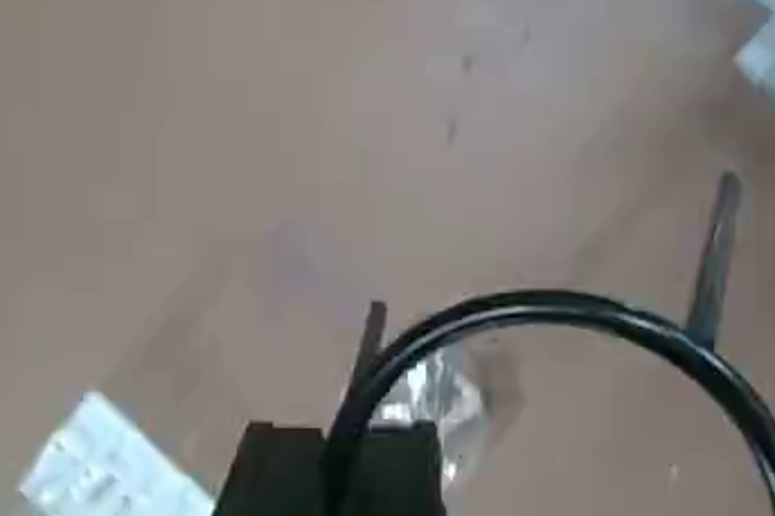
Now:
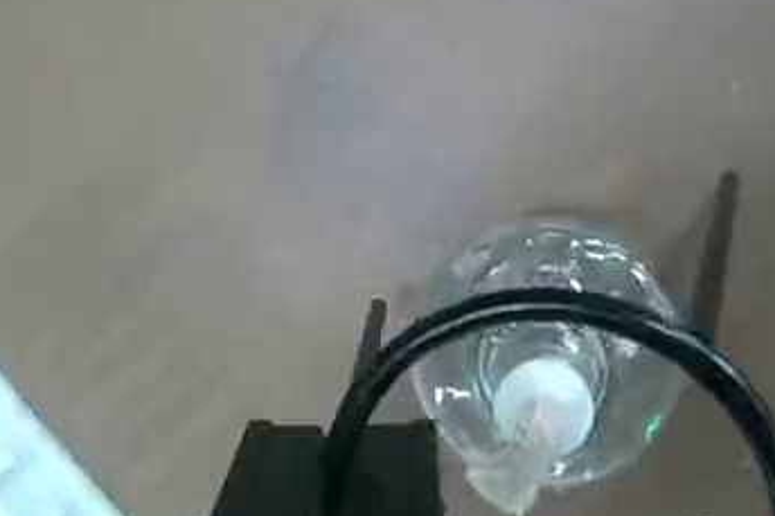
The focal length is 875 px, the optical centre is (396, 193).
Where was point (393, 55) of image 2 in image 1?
[322, 233]
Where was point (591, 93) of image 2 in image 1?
[440, 252]
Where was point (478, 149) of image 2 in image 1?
[380, 287]
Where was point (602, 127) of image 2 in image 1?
[450, 271]
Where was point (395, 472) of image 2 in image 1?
on the gripper
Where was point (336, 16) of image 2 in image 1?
[286, 212]
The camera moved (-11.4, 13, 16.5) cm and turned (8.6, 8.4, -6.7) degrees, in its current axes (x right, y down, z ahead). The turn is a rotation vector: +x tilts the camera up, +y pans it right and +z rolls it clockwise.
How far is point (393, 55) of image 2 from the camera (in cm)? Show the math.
Match in image 1: (322, 233)
Lens distortion: small
With the camera's turn undone = (322, 233) rotated by (-8.6, -8.4, 6.7) degrees = (175, 352)
Disparity in y = 352 - 55 = 297 px
Pixels from centre = 352 - 193 = 159 px
Depth = (focal length * move down - pixels from centre * move ahead) / disparity = (875 * 13 - 159 * 16.5) / 297 = (11375 - 2623.5) / 297 = 8751.5 / 297 = 29.5 cm
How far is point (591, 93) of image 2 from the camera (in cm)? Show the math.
Match in image 1: (440, 252)
Lens distortion: small
With the camera's turn undone = (440, 252) rotated by (-8.6, -8.4, 6.7) degrees = (296, 384)
Disparity in x = 296 - 591 = -295 px
Pixels from centre = 296 - 396 = -100 px
Depth = (focal length * move right - pixels from centre * move ahead) / disparity = (875 * (-11.4) - (-100) * 16.5) / (-295) = (-9975 - (-1650)) / (-295) = -8325 / (-295) = 28.2 cm
